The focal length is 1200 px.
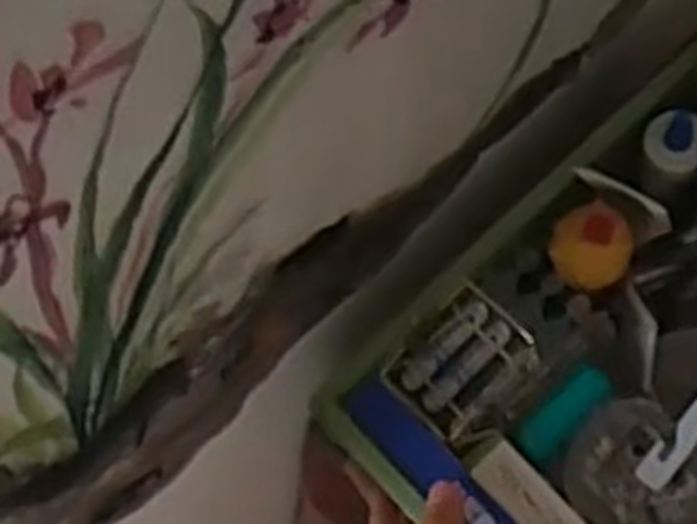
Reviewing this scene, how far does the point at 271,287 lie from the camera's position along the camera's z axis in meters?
0.479

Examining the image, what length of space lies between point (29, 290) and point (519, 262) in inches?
11.18

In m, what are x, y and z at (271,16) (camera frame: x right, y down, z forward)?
(-0.022, -0.070, 0.349)

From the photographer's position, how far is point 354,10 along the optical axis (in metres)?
0.379

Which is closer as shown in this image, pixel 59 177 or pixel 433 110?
pixel 59 177

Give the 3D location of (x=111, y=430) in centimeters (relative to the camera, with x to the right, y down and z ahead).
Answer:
(-8.9, 6.3, 45.6)

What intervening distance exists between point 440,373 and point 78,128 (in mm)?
284

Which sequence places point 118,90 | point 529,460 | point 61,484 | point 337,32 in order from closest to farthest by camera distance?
1. point 118,90
2. point 337,32
3. point 61,484
4. point 529,460

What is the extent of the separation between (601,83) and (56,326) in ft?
0.990

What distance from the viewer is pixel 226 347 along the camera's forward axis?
0.488 meters

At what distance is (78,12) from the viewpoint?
290 millimetres

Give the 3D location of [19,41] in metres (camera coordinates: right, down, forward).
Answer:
(-0.075, -0.050, 0.282)

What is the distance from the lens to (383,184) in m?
0.491

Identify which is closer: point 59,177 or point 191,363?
point 59,177

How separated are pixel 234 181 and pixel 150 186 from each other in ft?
0.124

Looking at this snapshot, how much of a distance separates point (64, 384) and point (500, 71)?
0.218m

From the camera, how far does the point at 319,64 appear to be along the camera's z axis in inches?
15.24

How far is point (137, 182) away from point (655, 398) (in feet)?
0.986

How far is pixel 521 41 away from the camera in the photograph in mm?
489

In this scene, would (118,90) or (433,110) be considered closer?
(118,90)

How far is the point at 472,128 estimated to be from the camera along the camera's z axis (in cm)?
51.4

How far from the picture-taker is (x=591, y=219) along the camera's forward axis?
534 mm

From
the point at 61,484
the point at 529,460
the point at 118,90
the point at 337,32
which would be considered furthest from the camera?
the point at 529,460
